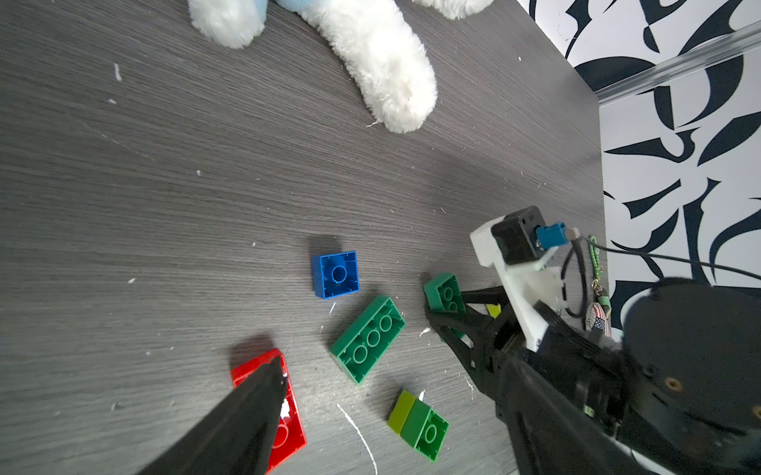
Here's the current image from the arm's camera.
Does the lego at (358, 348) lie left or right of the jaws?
left
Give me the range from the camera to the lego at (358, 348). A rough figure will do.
~22 cm
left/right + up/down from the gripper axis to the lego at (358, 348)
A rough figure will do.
left by 2 cm; down by 10 cm
